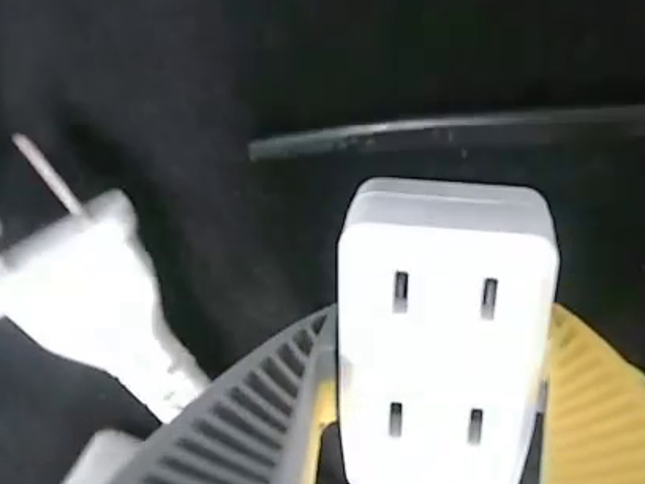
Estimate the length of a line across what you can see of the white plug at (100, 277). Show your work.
Real size ≈ 2.4 cm
Endpoints: (57, 352), (135, 218)
Size in the image = √((135 − 57)² + (352 − 218)²) = 155 px
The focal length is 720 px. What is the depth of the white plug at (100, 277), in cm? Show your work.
Depth = focal length × real size ÷ size in the image = 720 × 2.4 ÷ 155 = 11.1 cm
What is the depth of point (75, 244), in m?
0.101
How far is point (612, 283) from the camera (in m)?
0.114
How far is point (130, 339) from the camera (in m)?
0.110
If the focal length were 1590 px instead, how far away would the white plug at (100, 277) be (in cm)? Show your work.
Depth = focal length × real size ÷ size in the image = 1590 × 2.4 ÷ 155 = 24.6 cm
